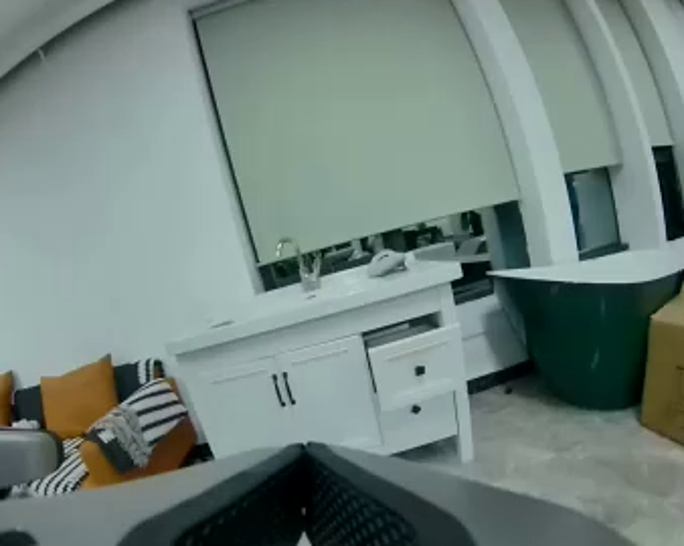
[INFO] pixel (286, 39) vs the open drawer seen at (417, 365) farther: pixel (286, 39)
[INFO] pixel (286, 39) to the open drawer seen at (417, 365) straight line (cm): 186
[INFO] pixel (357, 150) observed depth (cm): 164
